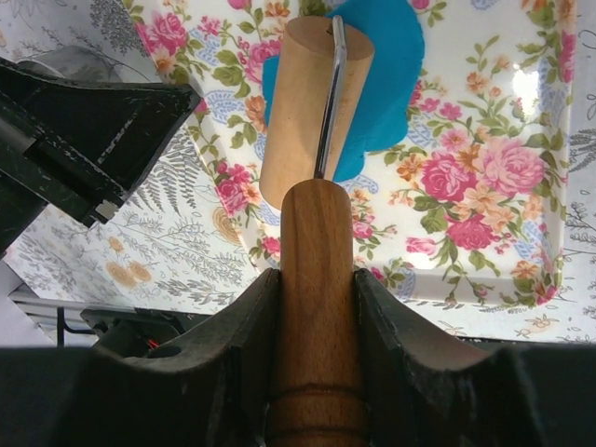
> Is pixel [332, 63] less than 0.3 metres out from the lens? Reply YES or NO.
YES
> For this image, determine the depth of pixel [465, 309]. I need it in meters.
0.280 metres
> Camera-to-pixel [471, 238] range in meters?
0.240 metres
